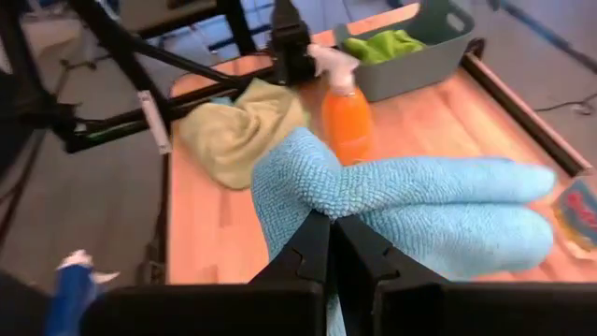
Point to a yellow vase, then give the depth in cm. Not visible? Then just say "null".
null

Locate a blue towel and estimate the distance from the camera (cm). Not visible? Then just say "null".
(322, 191), 10.6 cm

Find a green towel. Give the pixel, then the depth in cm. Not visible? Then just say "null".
(388, 42), 66.0 cm

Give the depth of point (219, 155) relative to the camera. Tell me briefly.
Maybe 64.4 cm.

